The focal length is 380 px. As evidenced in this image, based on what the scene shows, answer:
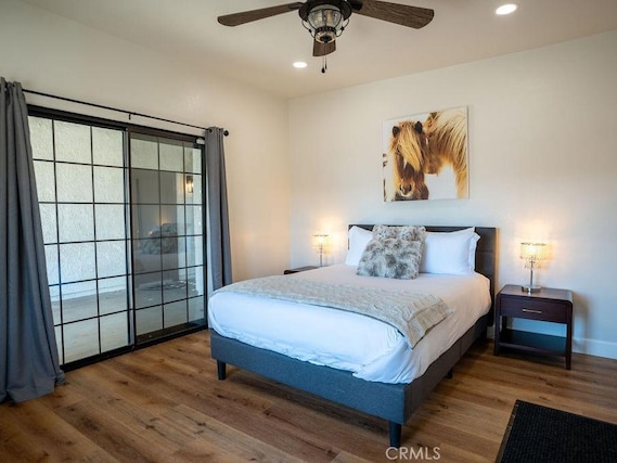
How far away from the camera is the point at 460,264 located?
3.57 meters

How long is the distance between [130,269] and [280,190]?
7.38 feet

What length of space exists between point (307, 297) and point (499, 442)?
1367 millimetres

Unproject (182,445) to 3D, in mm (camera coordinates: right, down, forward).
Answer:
(-710, 1208, 2155)

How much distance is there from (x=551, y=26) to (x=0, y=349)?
481 centimetres

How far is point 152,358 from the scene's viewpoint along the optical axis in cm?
344

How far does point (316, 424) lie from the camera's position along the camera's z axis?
2.34m

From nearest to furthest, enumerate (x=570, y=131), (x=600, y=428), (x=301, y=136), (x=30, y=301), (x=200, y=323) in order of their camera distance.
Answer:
(x=600, y=428) < (x=30, y=301) < (x=570, y=131) < (x=200, y=323) < (x=301, y=136)

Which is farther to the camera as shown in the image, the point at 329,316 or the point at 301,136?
the point at 301,136

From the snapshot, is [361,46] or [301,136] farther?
[301,136]

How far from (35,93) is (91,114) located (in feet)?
1.35

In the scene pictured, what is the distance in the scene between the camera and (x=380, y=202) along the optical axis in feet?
14.7

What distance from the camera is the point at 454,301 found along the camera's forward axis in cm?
273

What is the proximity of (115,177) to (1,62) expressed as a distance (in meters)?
1.12

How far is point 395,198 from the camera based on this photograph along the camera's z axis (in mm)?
4337

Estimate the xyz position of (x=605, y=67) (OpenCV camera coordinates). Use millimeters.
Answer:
(2549, -1405, 3198)

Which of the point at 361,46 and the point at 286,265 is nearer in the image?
the point at 361,46

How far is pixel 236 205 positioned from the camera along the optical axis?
4.56 metres

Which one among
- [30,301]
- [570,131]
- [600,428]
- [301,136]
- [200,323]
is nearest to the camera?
[600,428]

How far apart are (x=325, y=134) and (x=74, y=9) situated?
2.86m

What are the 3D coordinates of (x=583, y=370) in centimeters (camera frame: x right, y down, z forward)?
(224, 113, 303)

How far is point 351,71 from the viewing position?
4116 millimetres

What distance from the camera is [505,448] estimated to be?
203 cm
